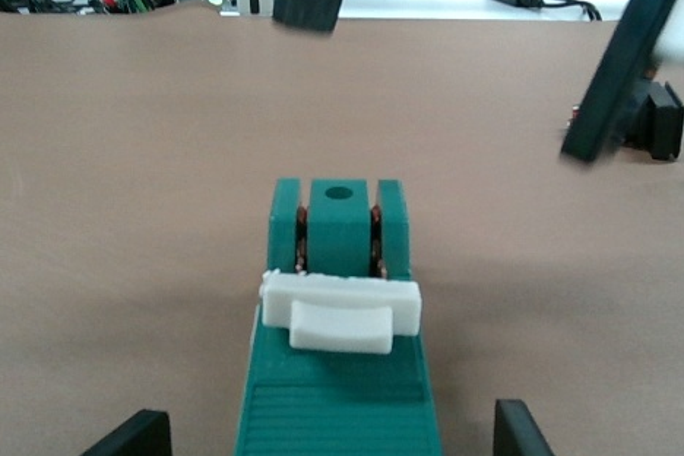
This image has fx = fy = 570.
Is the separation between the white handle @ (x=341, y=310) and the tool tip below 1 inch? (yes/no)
no
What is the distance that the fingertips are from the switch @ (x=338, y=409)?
4.5 centimeters
